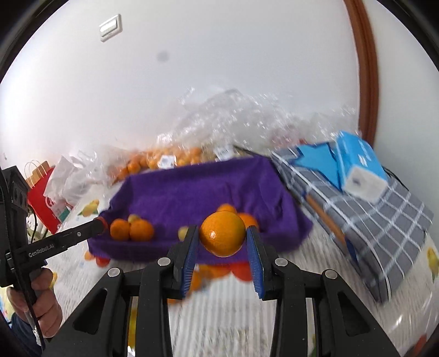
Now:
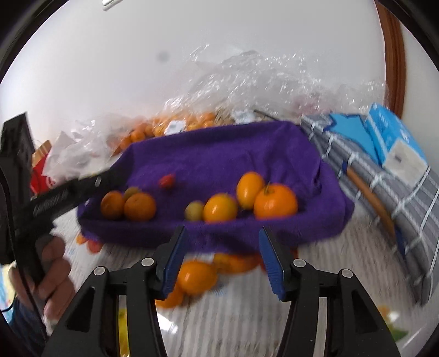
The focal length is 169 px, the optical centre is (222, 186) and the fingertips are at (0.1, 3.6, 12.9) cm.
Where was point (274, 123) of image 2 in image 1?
[249, 158]
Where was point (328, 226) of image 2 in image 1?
[286, 242]
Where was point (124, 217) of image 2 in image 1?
[129, 238]
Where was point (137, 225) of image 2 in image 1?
[139, 245]
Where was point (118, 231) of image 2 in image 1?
[125, 249]
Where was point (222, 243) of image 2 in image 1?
[203, 255]
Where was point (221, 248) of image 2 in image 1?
[203, 260]
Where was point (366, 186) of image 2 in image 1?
[321, 209]
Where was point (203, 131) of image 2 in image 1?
[190, 168]
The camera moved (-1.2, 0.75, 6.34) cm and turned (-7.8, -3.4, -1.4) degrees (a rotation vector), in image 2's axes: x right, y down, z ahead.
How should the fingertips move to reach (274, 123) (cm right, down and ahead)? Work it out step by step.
In image 1: (249, 158)
Lens distortion: too large to triangulate
Depth ≈ 27.3 cm
Right of the camera ≈ 9.0 cm
Down from the camera ≈ -11.2 cm
From the fingertips = (right, down, depth) - fingertips = (9.0, -11.2, 27.3) - (0.1, 3.6, 12.9) = (8.9, -14.8, 14.4) cm
Would closing now pinch that exact spot? no
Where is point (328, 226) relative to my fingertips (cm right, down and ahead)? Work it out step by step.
In image 1: (286, 242)
Lens distortion: too large to triangulate
Depth ≈ 13.3 cm
Right of the camera ≈ 9.8 cm
Down from the camera ≈ 3.7 cm
From the fingertips = (right, down, depth) - fingertips = (9.8, 3.7, 13.3) - (0.1, 3.6, 12.9) = (9.7, 0.1, 0.4) cm
Would closing now pinch that exact spot? no
